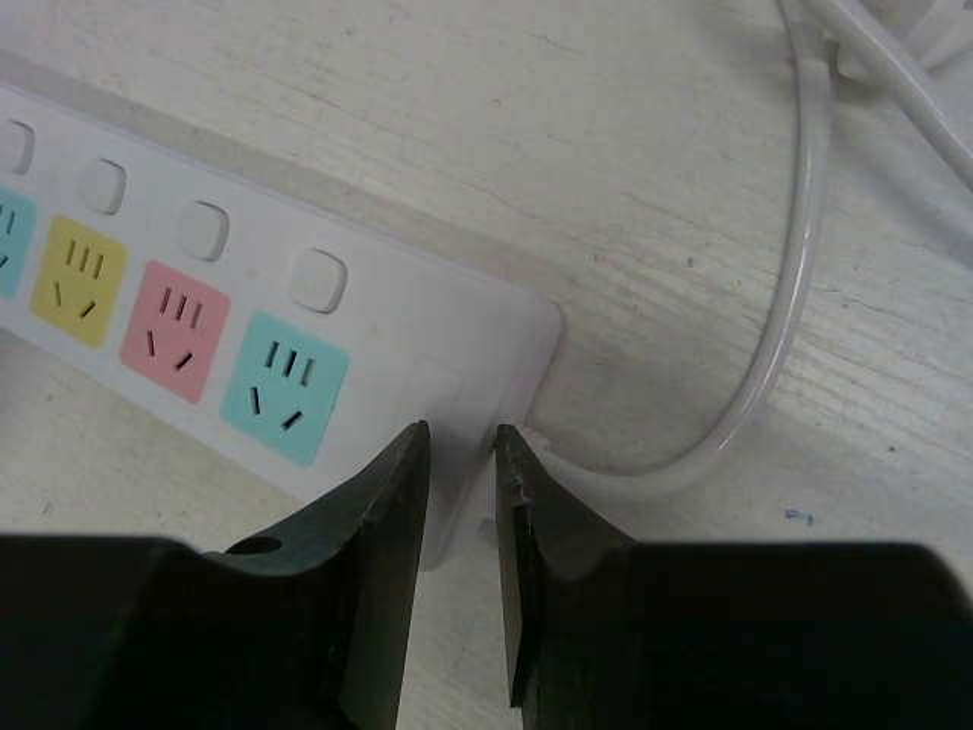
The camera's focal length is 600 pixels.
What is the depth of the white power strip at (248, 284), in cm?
17.8
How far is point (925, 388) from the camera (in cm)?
14.3
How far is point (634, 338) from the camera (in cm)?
16.4
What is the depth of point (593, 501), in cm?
16.8
